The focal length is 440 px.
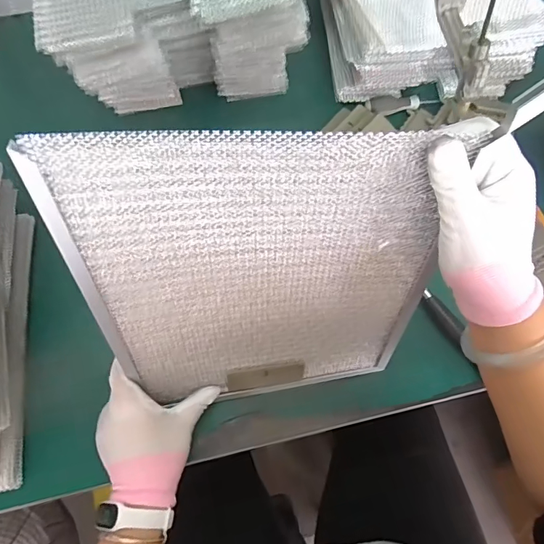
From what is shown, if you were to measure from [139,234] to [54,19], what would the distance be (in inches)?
13.10

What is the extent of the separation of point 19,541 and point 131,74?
0.906 meters

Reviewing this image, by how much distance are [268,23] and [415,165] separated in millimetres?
323

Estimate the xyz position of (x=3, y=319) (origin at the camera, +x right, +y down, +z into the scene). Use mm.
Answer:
(-289, 51, 479)

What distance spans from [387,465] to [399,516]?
66mm

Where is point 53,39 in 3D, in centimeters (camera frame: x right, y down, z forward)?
(-23.7, -25.2, 48.3)

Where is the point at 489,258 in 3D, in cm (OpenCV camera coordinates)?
(14.1, -0.8, 28.0)

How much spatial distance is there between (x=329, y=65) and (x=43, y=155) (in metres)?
0.606

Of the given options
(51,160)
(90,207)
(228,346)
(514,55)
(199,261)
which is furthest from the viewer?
(514,55)

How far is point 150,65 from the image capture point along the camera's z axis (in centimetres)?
52.2

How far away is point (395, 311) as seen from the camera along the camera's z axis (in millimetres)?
413

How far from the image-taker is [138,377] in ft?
1.423

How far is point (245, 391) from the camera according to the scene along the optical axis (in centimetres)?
50.0

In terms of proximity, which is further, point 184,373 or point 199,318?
point 184,373

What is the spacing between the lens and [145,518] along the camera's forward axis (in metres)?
0.407

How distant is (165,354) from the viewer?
0.432 meters

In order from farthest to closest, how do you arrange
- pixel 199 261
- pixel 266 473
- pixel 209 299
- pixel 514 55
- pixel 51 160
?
1. pixel 266 473
2. pixel 514 55
3. pixel 209 299
4. pixel 199 261
5. pixel 51 160

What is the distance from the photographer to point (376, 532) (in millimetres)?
622

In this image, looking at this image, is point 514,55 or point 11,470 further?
point 514,55

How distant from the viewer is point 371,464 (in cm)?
64.4

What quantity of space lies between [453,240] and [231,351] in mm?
254

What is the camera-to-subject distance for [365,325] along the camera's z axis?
0.436 metres

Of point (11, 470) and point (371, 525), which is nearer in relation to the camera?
point (11, 470)
